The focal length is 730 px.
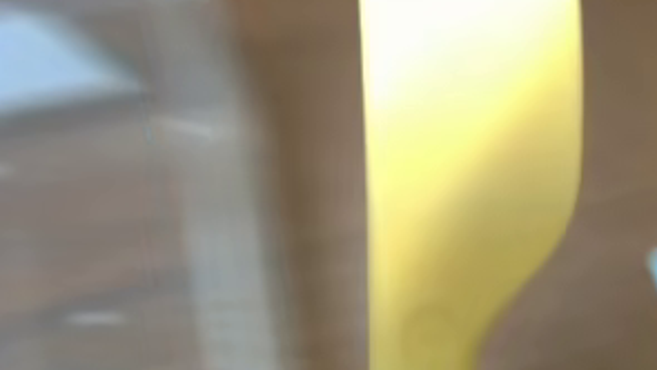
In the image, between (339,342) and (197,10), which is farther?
(197,10)

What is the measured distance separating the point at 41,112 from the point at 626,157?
24.4 cm

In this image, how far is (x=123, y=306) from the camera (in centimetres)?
31.1

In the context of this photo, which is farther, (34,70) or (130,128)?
(130,128)

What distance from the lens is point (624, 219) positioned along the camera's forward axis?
0.277 metres

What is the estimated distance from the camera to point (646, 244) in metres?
0.273

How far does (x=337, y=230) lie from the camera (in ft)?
0.989

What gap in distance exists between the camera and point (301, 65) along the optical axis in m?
0.320

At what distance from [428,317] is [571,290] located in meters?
0.213

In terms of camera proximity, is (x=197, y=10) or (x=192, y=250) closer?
(x=192, y=250)

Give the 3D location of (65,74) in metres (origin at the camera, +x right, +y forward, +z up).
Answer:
(-0.100, 0.298, 0.041)

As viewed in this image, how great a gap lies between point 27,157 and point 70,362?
0.299 feet

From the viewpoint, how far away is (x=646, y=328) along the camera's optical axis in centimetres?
26.7

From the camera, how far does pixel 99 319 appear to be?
31.2 cm

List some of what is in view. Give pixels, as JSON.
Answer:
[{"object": "yellow knife", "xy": [459, 195]}]

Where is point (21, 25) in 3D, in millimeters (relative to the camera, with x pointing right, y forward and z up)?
(-101, 261, 52)

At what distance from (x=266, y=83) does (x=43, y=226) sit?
4.47 inches

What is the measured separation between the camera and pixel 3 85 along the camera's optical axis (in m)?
0.301
